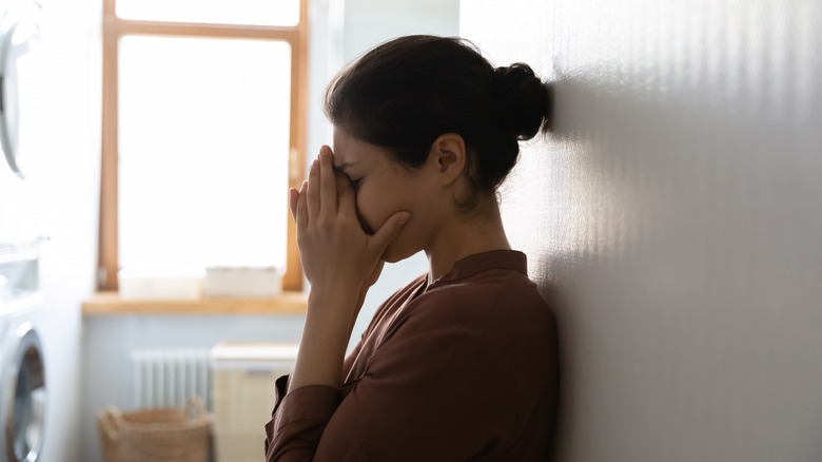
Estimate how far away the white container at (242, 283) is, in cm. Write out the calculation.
Opposite edges: (203, 281), (281, 281)
Physical size ≈ 34.8 cm
Apparent size = 281 − 203 = 78 px
Focal length ≈ 870 px
Depth = focal length × physical size / apparent size = 870 × 34.8 / 78 = 388.2 cm
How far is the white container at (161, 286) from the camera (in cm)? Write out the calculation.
Opposite edges: (118, 284), (203, 286)
Physical size ≈ 37.7 cm
Apparent size = √((203 − 118)² + (286 − 284)²) = 85 px
Depth = focal length × physical size / apparent size = 870 × 37.7 / 85 = 385.9 cm
